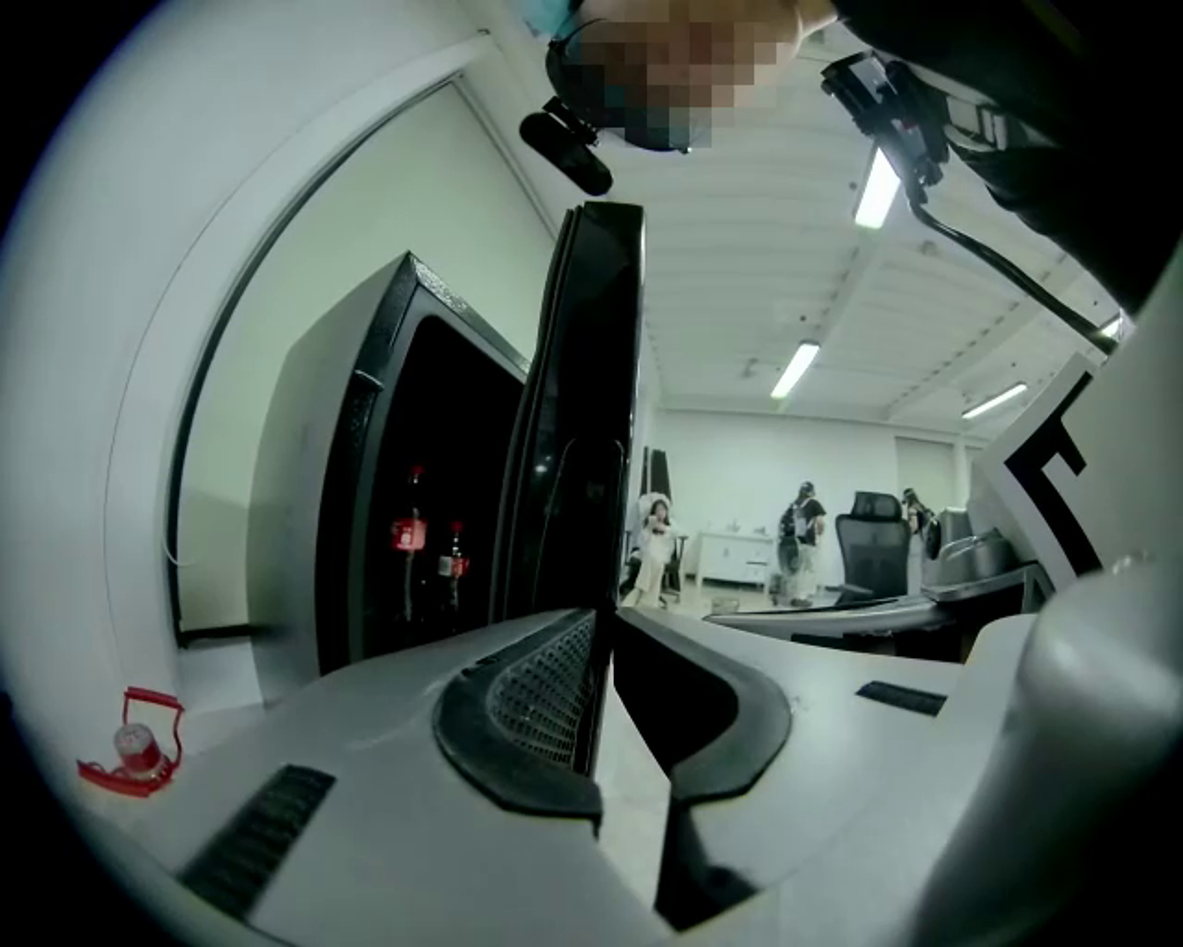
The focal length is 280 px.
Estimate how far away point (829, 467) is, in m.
3.558
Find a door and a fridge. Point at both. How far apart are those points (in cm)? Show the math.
Door: at (581, 428), depth ≈ 11.0 cm
Fridge: at (368, 498), depth ≈ 16.5 cm
Difference across the image ≈ 15.8 cm
Depth difference = 16.5 - 11.0 = 5.5 cm
Straight-line distance = √(difference across the image² + depth difference²) = √(15.8² + 5.5²) = 16.7 cm
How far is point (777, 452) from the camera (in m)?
3.849
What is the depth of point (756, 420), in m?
4.025
